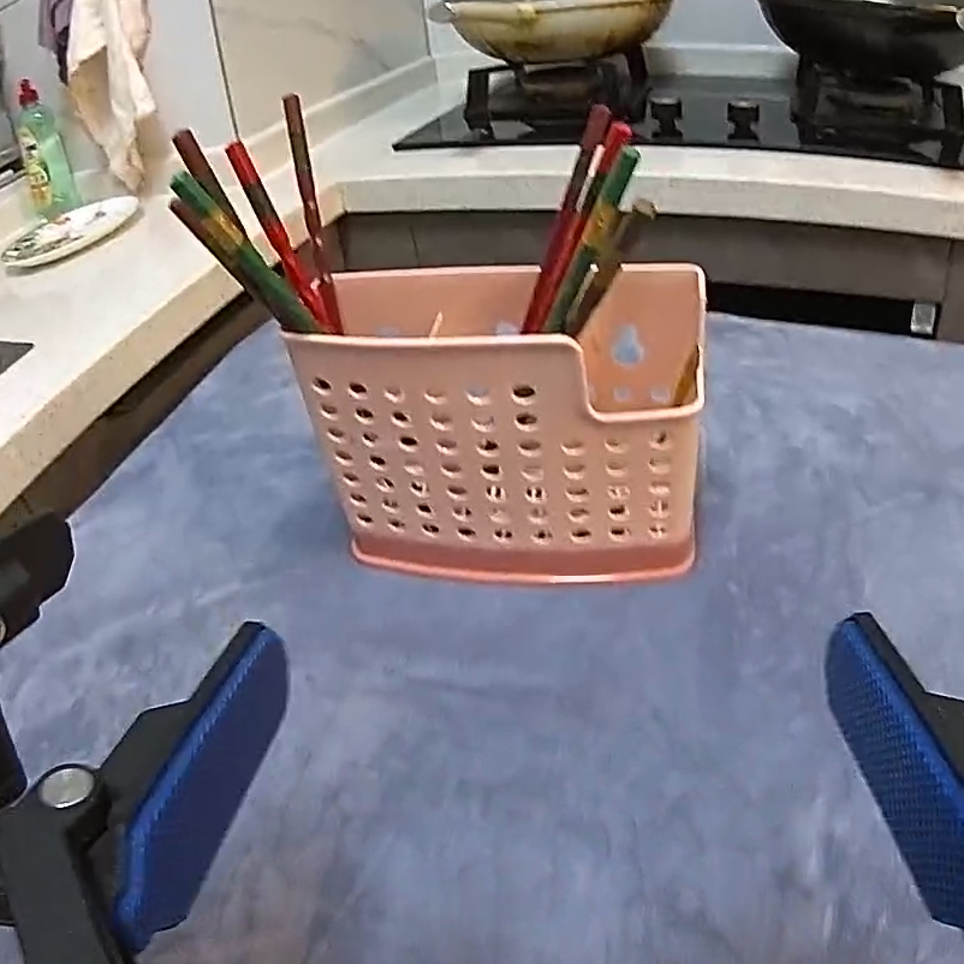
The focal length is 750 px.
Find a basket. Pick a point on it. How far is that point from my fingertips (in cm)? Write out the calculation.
Where the fingertips would meet: at (566, 637), depth ≈ 12.9 cm
Basket: at (485, 451), depth ≈ 33.1 cm
Ahead = object depth − fingertip depth = 33.1 − 12.9 = 20.2 cm
Right of the fingertips ≈ -3.4 cm
Down from the fingertips ≈ -2.8 cm
Total distance = √(ahead² + right² + down²) = √(20.2² + (-3.4)² + (-2.8)²) = 20.7 cm
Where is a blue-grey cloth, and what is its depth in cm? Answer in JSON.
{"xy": [558, 896], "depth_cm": 24.7}
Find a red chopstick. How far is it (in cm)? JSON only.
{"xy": [238, 153], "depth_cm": 28.5}
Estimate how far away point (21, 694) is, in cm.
31.8
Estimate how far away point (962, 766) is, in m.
0.070
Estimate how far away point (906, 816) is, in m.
0.076
